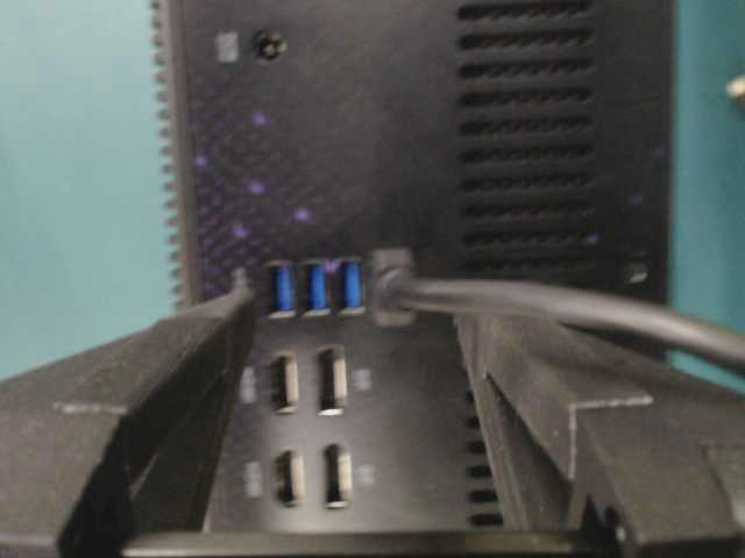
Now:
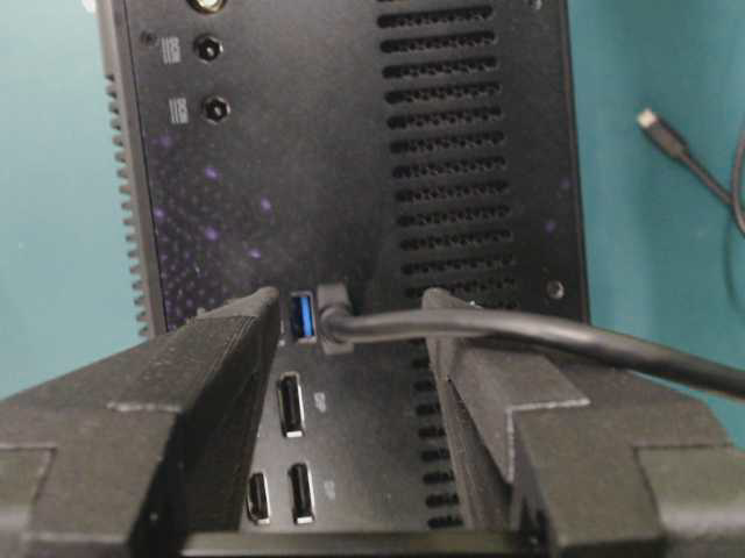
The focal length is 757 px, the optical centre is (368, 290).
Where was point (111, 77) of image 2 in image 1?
[156, 6]
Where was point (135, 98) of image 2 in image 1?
[182, 31]
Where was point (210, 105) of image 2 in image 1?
[262, 41]
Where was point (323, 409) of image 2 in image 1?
[366, 387]
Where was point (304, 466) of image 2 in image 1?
[340, 448]
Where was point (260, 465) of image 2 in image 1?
[291, 444]
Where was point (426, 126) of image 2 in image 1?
[504, 79]
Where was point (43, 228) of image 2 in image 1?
[91, 171]
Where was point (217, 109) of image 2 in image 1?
[270, 47]
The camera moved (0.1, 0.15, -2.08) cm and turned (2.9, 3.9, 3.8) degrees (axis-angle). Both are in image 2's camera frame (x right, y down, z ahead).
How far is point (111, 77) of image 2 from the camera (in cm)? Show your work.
Match in image 1: (156, 6)
Lens distortion: small
Without the rotation = (156, 6) rotated by (-2.9, -3.9, -3.8) degrees = (86, 59)
Disparity in x = 86 - 111 = -25 px
Pixels from centre = 86 - 368 = -282 px
Depth = (focal length * move right - pixels from centre * move ahead) / disparity = (757 * 0.1 - (-282) * (-2.08)) / (-25) = (75.7 - 586.56) / (-25) = -510.86 / (-25) = 20.4 cm
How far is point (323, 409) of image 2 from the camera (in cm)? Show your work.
Match in image 1: (366, 387)
Lens distortion: small
Without the rotation = (366, 387) rotated by (-2.9, -3.9, -3.8) degrees = (322, 428)
Disparity in y = 428 - 409 = 19 px
Pixels from centre = 428 - 290 = 138 px
Depth = (focal length * move down - pixels from centre * move ahead) / disparity = (757 * 0.15 - 138 * (-2.08)) / 19 = (113.55 - (-287.04)) / 19 = 400.59 / 19 = 21.1 cm
